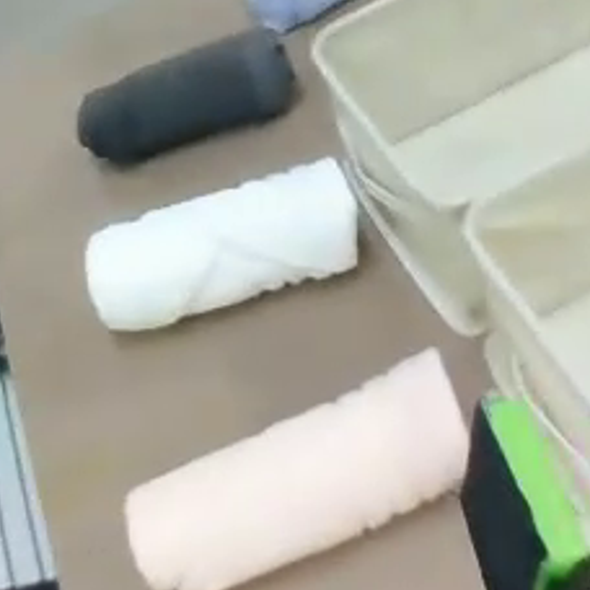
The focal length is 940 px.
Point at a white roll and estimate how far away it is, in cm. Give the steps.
Location: (205, 252)
Opposite edges: (88, 289), (356, 209)
Apparent size = √((356 − 88)² + (289 − 209)²) = 280 px
Actual size ≈ 21.1 cm
Depth = focal length × actual size / apparent size = 940 × 21.1 / 280 = 70.8 cm
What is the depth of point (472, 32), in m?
0.752
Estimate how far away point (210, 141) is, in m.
0.886
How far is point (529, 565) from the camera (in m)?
0.105
